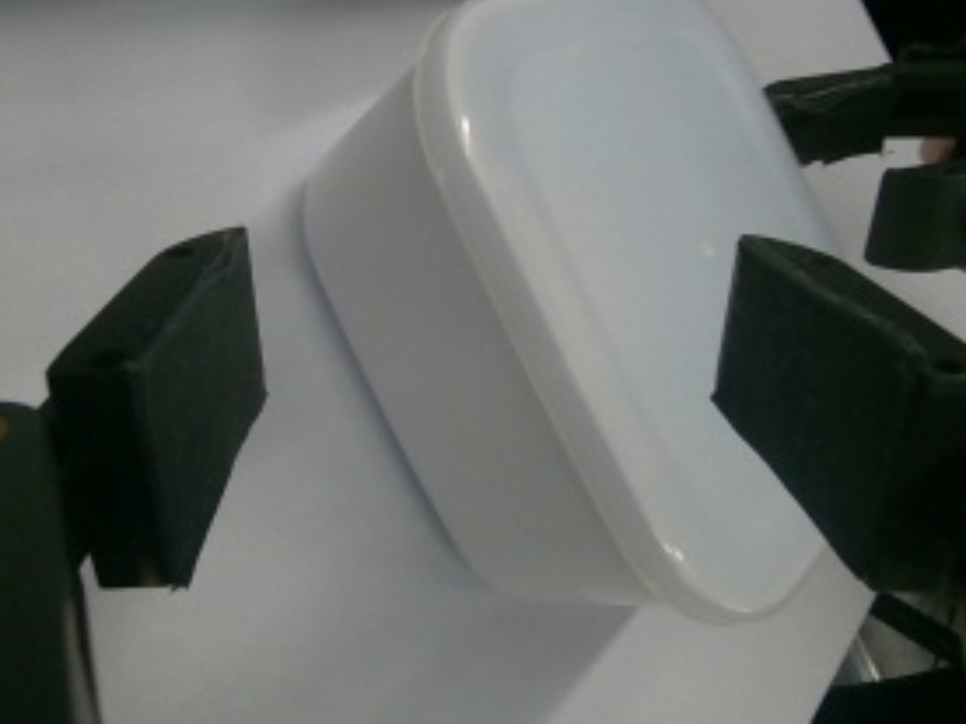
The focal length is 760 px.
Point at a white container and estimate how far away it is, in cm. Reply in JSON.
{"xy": [551, 180], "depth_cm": 13.4}
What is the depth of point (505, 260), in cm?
12.6
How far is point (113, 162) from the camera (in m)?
0.152
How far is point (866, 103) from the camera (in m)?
0.212
